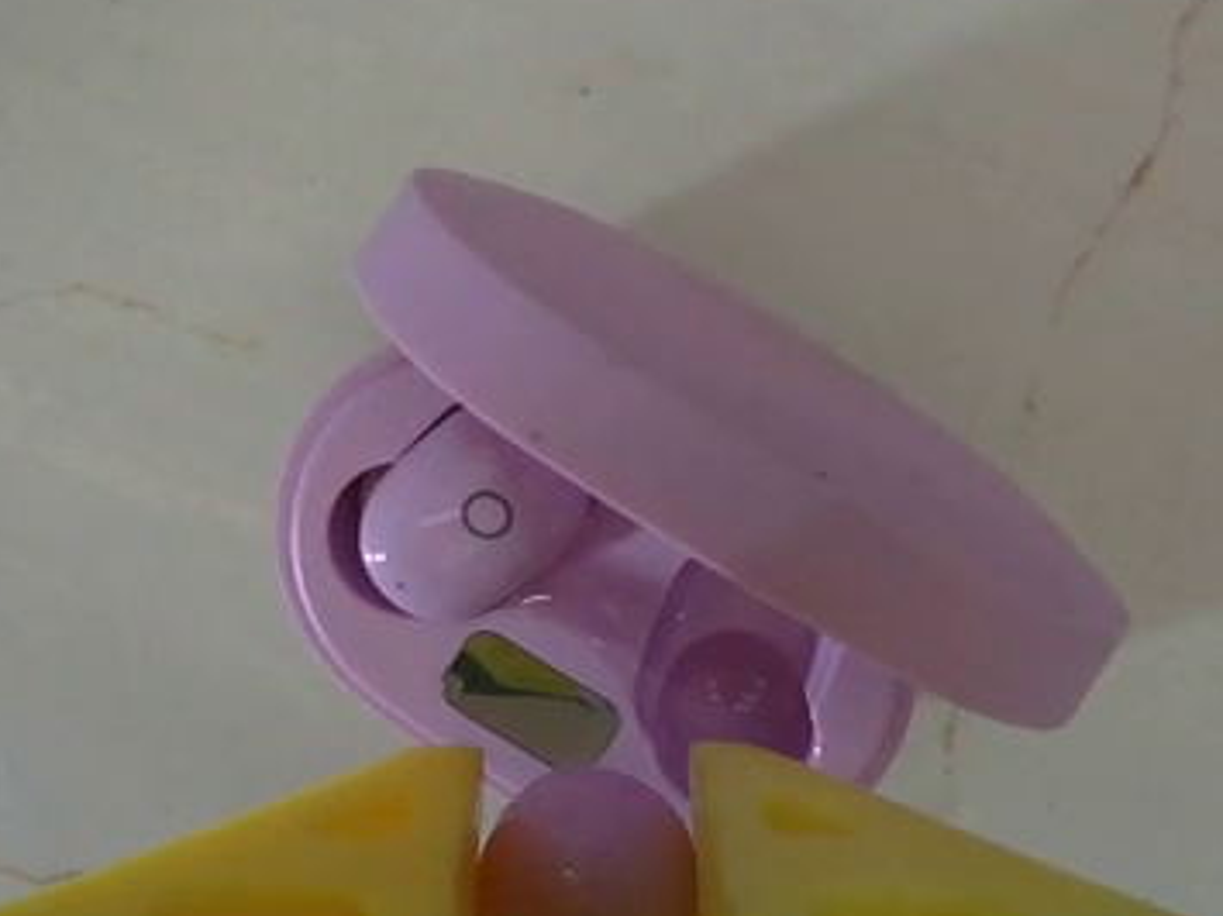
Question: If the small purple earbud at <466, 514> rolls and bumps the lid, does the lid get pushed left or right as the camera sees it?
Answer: right

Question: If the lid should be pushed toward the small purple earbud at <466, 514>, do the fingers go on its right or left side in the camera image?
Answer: right

